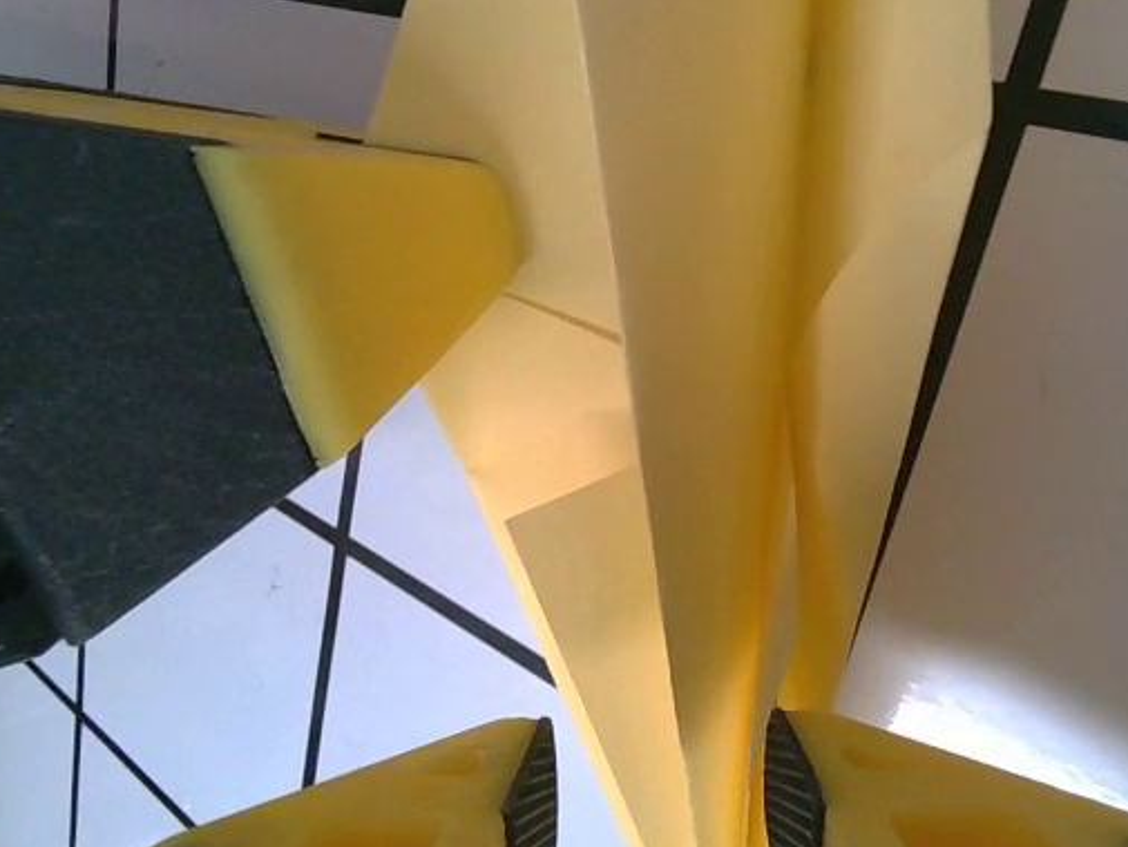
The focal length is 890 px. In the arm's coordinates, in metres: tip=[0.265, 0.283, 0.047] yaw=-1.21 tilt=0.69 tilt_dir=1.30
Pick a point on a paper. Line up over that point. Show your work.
Paper: pixel (756, 21)
Going straight down, the gripper lands at: (784, 674)
Error right in the image ≈ 0.006 m, ignoring height (the point only appears left of the landing spot because of the viewpoint)
Error up in the image ≈ 0.078 m
Image right, in the arm's axes = (cos(yaw), sin(yaw)) = (cos(-1.21), sin(-1.21)) = (0.353, -0.936)
Image up, in the arm's axes = (-sin(yaw), cos(yaw)) = (0.936, 0.353)
Move = error right × image right + error up × image up = 0.006 × (0.353, -0.936) + 0.078 × (0.936, 0.353) = (0.075, 0.022) m
New position = tip + move = (0.265, 0.283) + (0.075, 0.022) = (0.340, 0.305) m
Length of the move = √(0.075² + 0.022²) = 0.078 m
Lined up already (within 0.02 m)? 0.078 ≥ 0.02, so no
